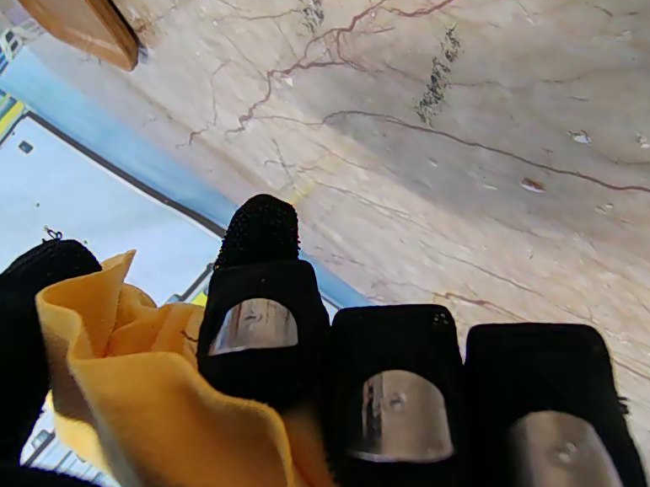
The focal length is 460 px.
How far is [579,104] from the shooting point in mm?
127

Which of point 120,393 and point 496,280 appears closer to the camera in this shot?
point 120,393

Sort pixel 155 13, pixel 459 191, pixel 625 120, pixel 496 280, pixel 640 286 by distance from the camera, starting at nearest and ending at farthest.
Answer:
1. pixel 625 120
2. pixel 640 286
3. pixel 459 191
4. pixel 496 280
5. pixel 155 13

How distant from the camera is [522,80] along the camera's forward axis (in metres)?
0.133

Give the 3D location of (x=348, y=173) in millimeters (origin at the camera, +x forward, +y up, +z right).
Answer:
(267, 40, 13)

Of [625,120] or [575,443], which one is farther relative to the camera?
[625,120]

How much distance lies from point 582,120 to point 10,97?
2.973 ft

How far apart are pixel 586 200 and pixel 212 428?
5.51 inches

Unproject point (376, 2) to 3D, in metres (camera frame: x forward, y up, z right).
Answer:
(0.149, 0.076, 0.016)

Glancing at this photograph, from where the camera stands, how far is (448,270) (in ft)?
0.904

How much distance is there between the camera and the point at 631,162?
13.0 centimetres

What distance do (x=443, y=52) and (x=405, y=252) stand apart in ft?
0.558

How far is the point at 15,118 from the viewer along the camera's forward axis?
2.498 feet

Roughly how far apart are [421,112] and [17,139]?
800 millimetres

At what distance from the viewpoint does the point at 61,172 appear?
0.706 metres

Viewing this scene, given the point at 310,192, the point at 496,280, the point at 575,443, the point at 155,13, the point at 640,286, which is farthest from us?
the point at 310,192

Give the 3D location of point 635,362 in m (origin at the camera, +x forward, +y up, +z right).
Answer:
(0.211, -0.054, 0.141)

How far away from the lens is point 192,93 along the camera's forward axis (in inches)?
13.88

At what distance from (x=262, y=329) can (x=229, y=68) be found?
0.761ft

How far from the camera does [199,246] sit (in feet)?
1.860

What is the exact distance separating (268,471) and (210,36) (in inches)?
9.55

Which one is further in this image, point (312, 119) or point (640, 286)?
point (312, 119)

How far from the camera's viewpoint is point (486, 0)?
4.79 inches
